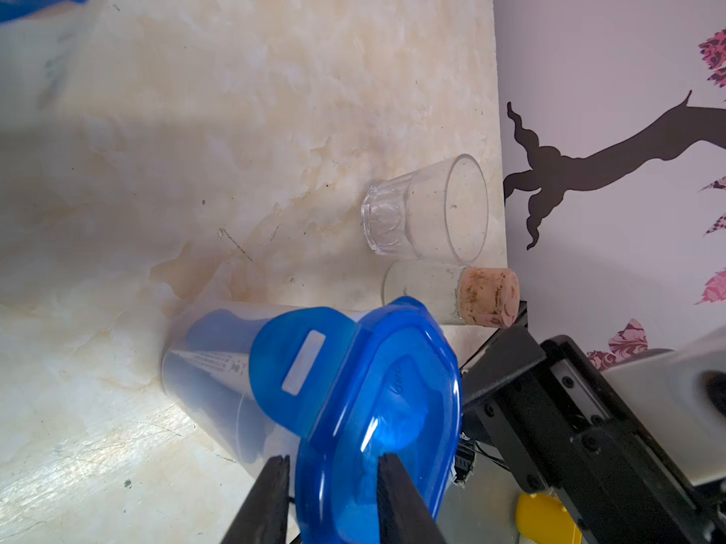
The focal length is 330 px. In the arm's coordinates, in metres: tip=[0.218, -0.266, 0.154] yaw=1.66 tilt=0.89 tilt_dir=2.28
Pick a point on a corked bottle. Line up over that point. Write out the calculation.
Corked bottle: pixel (464, 293)
Where the gripper would land: (331, 475)
Error right in the image ≈ 0.220 m
Error up in the image ≈ 0.044 m
Image right, in the arm's axes = (cos(yaw), sin(yaw)) = (cos(1.66), sin(1.66)) = (-0.089, 0.996)
Image up, in the arm's axes = (-sin(yaw), cos(yaw)) = (-0.996, -0.089)
Move = error right × image right + error up × image up = 0.220 × (-0.089, 0.996) + 0.044 × (-0.996, -0.089) = (-0.063, 0.215) m
Goal = tip + move = (0.218, -0.266) + (-0.063, 0.215) = (0.155, -0.051) m
Distance to move = √((-0.063)² + 0.215²) = 0.224 m
Lined up before the move (within 0.02 m)? 0.224 ≥ 0.02, so no
